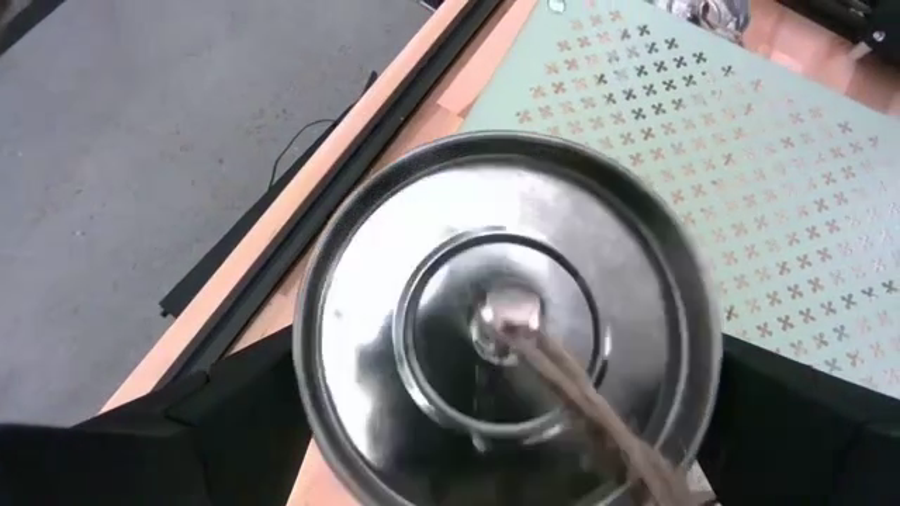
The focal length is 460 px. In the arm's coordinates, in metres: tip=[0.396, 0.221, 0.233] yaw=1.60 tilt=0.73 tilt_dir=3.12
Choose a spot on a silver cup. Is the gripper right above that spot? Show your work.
Silver cup: pixel (505, 322)
Going straight down, the gripper lands at: (495, 337)
Gap right in the image: about -0.001 m
Gap up in the image: about -0.003 m
Image right, in the arm's axes = (cos(yaw), sin(yaw)) = (cos(1.60), sin(1.60)) = (-0.029, 1.000)
Image up, in the arm's axes = (-sin(yaw), cos(yaw)) = (-1.000, -0.029)
Move = gap right * image right + gap up * image up = -0.001 * (-0.029, 1.000) + (-0.003) * (-1.000, -0.029) = (0.003, -0.001) m
New position = tip + move = (0.396, 0.221) + (0.003, -0.001) = (0.399, 0.220) m
Length of the move = sqrt(0.003^2 + (-0.001)^2) = 0.003 m
Lined up (within 0.02 m)? 0.003 < 0.02, so yes
